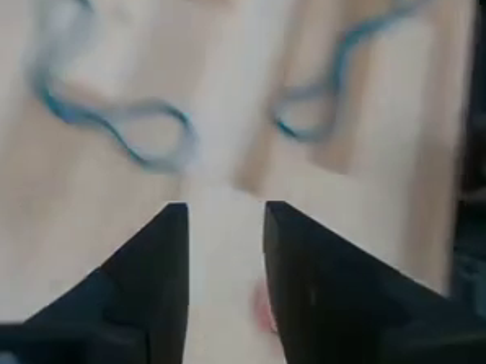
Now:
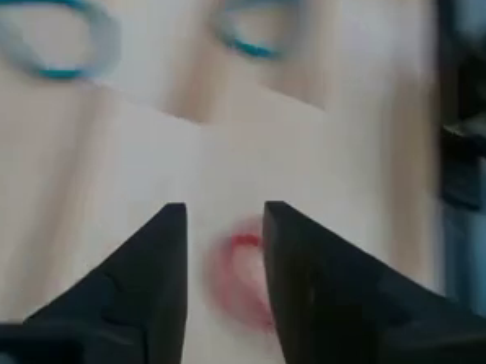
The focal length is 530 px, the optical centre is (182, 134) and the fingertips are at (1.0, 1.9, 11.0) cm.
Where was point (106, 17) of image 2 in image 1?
[190, 116]
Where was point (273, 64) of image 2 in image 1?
[316, 143]
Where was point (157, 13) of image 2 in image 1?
[227, 109]
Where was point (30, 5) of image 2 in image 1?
[137, 111]
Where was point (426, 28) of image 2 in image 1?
[460, 101]
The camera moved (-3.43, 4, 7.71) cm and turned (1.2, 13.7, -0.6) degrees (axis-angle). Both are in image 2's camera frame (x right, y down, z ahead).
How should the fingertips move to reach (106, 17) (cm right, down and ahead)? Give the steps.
In image 1: (190, 116)
Lens distortion: small
Without the rotation = (190, 116) rotated by (-1.2, -13.7, 0.6) degrees = (61, 126)
Parallax in y = 126 − 17 = 109 px
Pixels from centre = 126 − 134 = -8 px
Depth = (focal length × move down − pixels from centre × move ahead) / parallax = (530 × 4 − (-8) × 7.71) / 109 = (2120 − (-61.68)) / 109 = 2181.68 / 109 = 20.0 cm
Right of the camera = (x − centre x) × depth / focal length = (106 − 182) × 20.0 / 530 = -2.9 cm
Down from the camera = (y − centre y) × depth / focal length = (17 − 134) × 20.0 / 530 = -4.4 cm
Offset = (right, down, depth) − fingertips = (-2.9, -4.4, 20.0) − (1.0, 1.9, 11.0) = (-3.9, -6.3, 9.0) cm
Would the fingertips close on that exact spot? no
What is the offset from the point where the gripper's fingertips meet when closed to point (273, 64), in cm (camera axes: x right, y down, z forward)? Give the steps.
In image 1: (316, 143)
Lens distortion: small
Without the rotation = (316, 143) rotated by (-1.2, -13.7, 0.6) degrees = (186, 154)
Parallax in y = 154 − 64 = 90 px
Pixels from centre = 154 − 134 = 20 px
Depth = (focal length × move down − pixels from centre × move ahead) / parallax = (530 × 4 − 20 × 7.71) / 90 = (2120 − 154.2) / 90 = 1965.8 / 90 = 21.8 cm
Right of the camera = (x − centre x) × depth / focal length = (273 − 182) × 21.8 / 530 = 3.7 cm
Down from the camera = (y − centre y) × depth / focal length = (64 − 134) × 21.8 / 530 = -2.9 cm
Offset = (right, down, depth) − fingertips = (3.7, -2.9, 21.8) − (1.0, 1.9, 11.0) = (2.7, -4.8, 10.8) cm
Would the fingertips close on that exact spot? no
